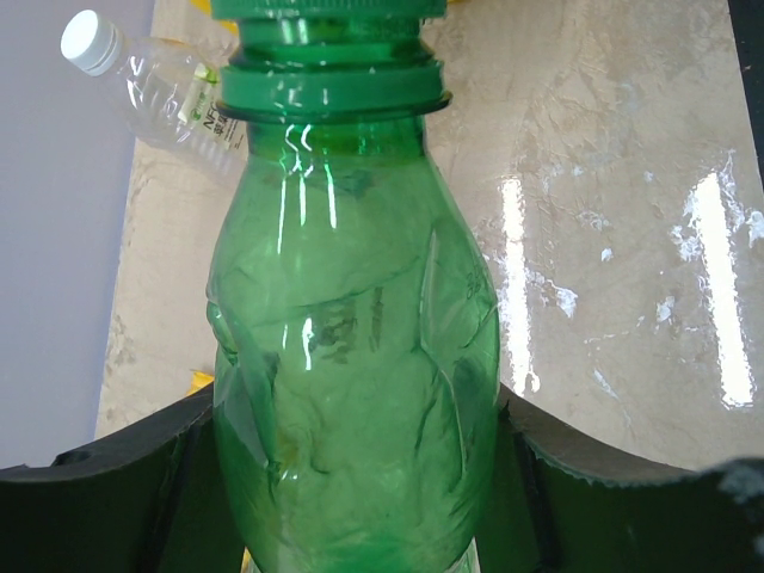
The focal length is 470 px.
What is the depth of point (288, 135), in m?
0.067
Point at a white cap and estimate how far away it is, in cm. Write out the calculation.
Position in the image: (88, 42)
Opposite edges: (66, 26), (114, 58)
Apparent span = √((114 − 66)² + (58 − 26)²) = 58 px
Actual span ≈ 3.9 cm
Distance from the camera = focal length × actual span / apparent span = 470 × 3.9 / 58 = 31.6 cm
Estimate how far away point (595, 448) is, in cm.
8.0
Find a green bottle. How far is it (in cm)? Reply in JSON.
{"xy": [346, 358], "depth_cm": 6.9}
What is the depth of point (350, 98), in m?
0.065
